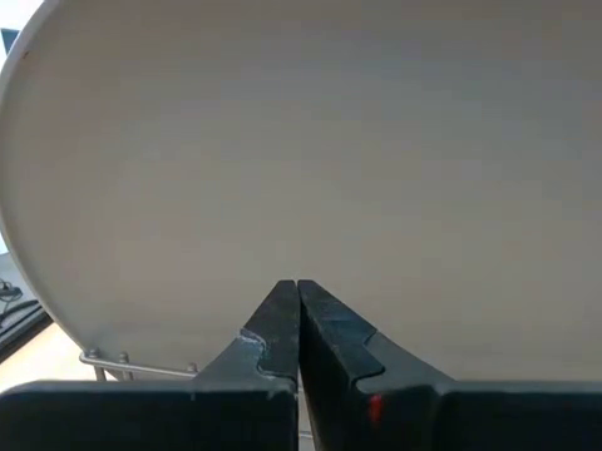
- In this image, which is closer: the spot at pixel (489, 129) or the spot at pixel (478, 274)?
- The spot at pixel (489, 129)
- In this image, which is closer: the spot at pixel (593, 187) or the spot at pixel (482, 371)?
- The spot at pixel (593, 187)
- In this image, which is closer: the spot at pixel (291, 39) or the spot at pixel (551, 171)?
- The spot at pixel (291, 39)
